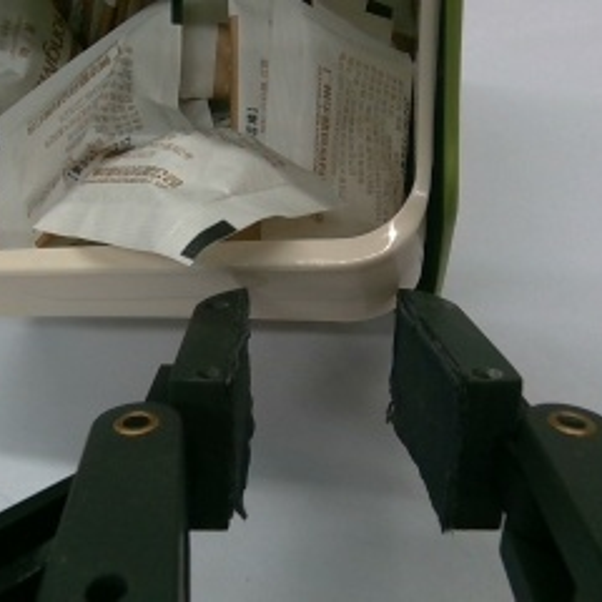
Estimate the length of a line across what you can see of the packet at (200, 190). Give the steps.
Actual span ~ 4.6 cm
Endpoints: (68, 236), (289, 160)
Apparent span = sqrt((289 - 68)**2 + (236 - 160)**2) = 234 px
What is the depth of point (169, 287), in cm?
9.3
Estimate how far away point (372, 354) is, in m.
0.154
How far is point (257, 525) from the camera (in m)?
0.133
